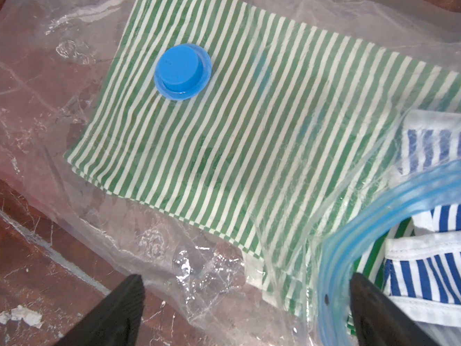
Are the gripper fingertips closer than 2 inches to the green-striped cloth at pixel (236, 159)? Reply YES or NO.
=> NO
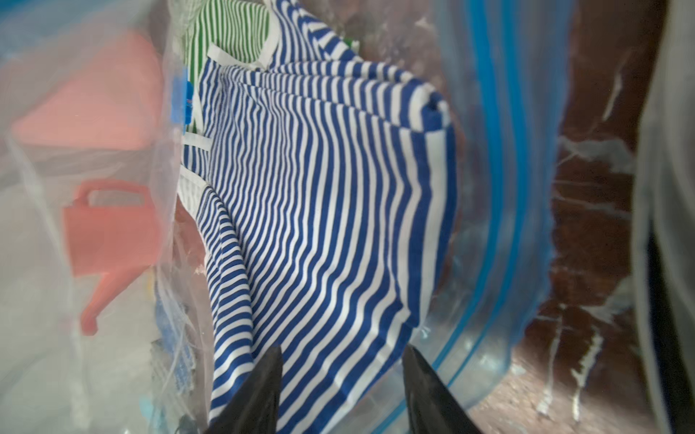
Are the gripper fingertips closer than 40 inches to the pink watering can at pixel (114, 237)? Reply YES or NO.
=> YES
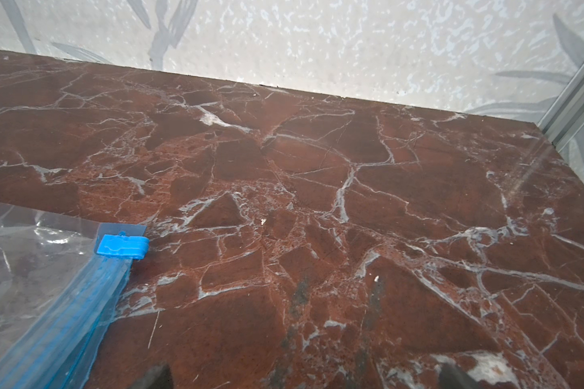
Are the gripper fingertips closer than 3 inches to the blue slider clip at pixel (121, 246)? Reply YES or NO.
=> NO
